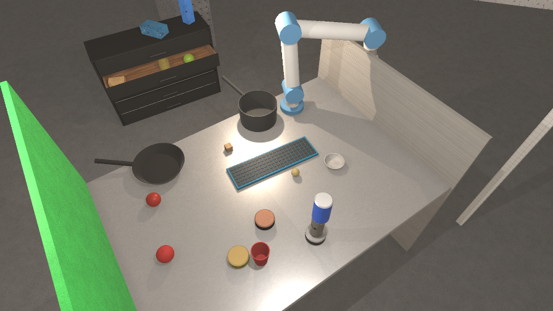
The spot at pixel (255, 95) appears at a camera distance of 183 cm.
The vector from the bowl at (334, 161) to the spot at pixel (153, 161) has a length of 87 cm.
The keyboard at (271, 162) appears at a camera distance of 162 cm.
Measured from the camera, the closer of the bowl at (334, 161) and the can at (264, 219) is the can.
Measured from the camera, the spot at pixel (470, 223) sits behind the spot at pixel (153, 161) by 58 cm.
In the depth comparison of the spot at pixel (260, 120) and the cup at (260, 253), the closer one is the cup at (260, 253).
